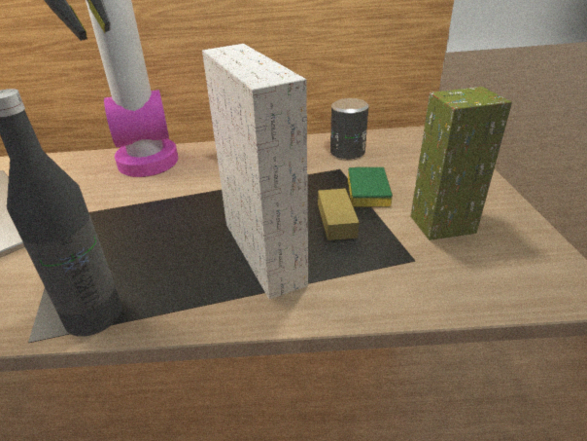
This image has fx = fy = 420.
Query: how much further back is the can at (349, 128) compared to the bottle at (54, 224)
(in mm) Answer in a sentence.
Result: The gap is 421 mm.
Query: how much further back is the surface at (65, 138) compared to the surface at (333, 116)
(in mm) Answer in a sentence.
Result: The gap is 222 mm.
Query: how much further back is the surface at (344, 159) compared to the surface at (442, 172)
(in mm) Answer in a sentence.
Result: The gap is 290 mm.
